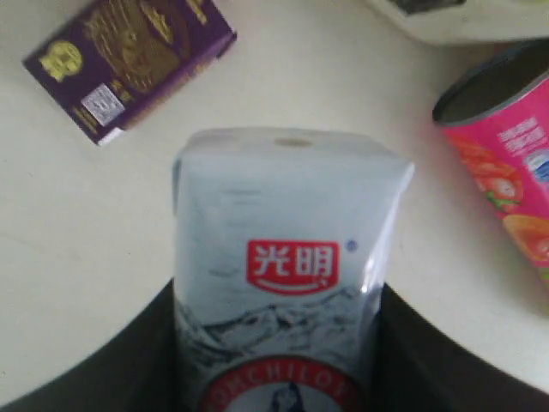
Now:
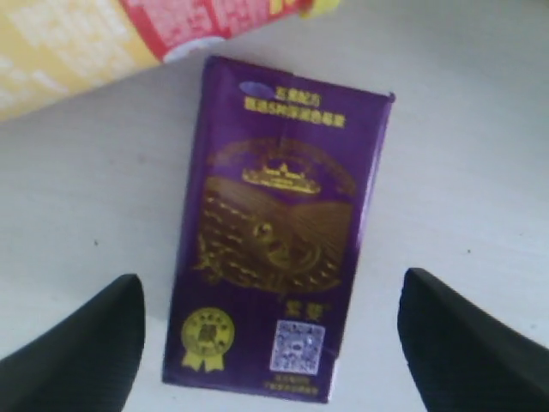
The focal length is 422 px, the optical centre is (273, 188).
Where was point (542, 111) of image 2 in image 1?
[356, 61]
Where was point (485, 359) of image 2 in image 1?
on the gripper
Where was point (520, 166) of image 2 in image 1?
[337, 89]
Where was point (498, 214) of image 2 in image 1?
[320, 114]
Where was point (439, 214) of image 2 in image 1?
[286, 104]
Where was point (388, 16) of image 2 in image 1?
out of view
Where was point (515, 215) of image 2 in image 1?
[329, 118]
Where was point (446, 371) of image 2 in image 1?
on the gripper
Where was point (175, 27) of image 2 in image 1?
out of view
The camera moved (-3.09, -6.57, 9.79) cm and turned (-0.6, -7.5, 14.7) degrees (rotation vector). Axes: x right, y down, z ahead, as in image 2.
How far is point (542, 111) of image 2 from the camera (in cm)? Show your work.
In image 1: (356, 61)
Lens distortion: small
Corrected for the turn = (356, 61) rotated by (0.6, 7.5, -14.7) degrees = (378, 28)
Shift in x = 378 − 542 = -164 px
Pixels from centre = 378 − 273 = 105 px
Depth = (focal length × move right − pixels from centre × move ahead) / shift = (422 × (-3.09) − 105 × 9.79) / (-164) = (-1303.98 − 1027.95) / (-164) = -2331.93 / (-164) = 14.2 cm
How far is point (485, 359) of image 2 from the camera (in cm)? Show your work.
In image 1: it moves with the camera, so can't triangulate
Depth by eye ≈ 7.5 cm
